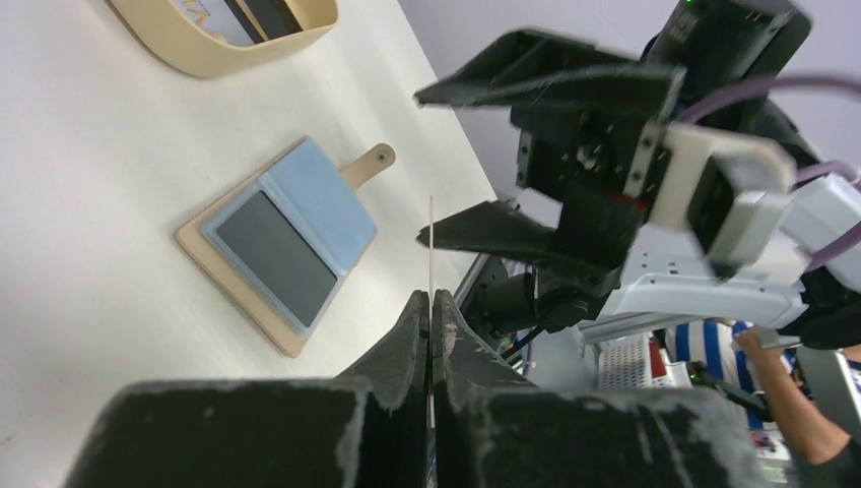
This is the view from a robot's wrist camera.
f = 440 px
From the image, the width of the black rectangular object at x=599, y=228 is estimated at 4.6 cm.
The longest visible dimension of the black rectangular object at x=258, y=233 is 8.4 cm.
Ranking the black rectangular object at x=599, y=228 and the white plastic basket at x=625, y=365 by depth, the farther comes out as the white plastic basket.
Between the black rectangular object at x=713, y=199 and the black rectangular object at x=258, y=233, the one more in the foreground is the black rectangular object at x=713, y=199.
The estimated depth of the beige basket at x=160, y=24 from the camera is 25.2 cm.
